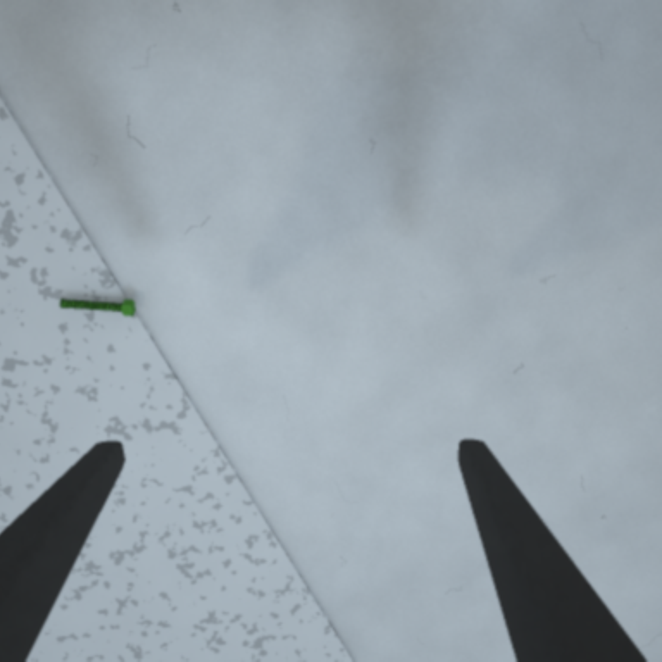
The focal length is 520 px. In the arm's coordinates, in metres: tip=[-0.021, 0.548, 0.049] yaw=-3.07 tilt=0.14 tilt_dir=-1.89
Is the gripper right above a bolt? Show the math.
Bolt: pixel (123, 307)
Going straight down, the gripper lands at: (296, 357)
Offset right in the image ≈ -0.051 m
Offset up in the image ≈ 0.019 m
Image right, in the arm's axes = (cos(yaw), sin(yaw)) = (cos(-3.07), sin(-3.07)) = (-0.997, -0.072)
Image up, in the arm's axes = (-sin(yaw), cos(yaw)) = (0.072, -0.997)
Move = offset right × image right + offset up × image up = -0.051 × (-0.997, -0.072) + 0.019 × (0.072, -0.997) = (0.052, -0.015) m
Target = tip + move = (-0.021, 0.548) + (0.052, -0.015) = (0.031, 0.533) m
Length of the move = √(0.052² + (-0.015)²) = 0.054 m
Lined up (within 0.02 m)? 0.054 ≥ 0.02, so no
